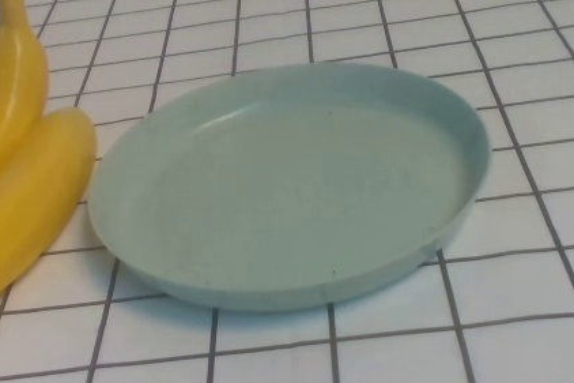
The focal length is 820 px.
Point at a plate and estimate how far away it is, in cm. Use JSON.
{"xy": [293, 187], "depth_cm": 40.1}
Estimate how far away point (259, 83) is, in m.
0.465
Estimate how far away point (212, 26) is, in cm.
56.8
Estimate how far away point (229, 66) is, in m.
0.520
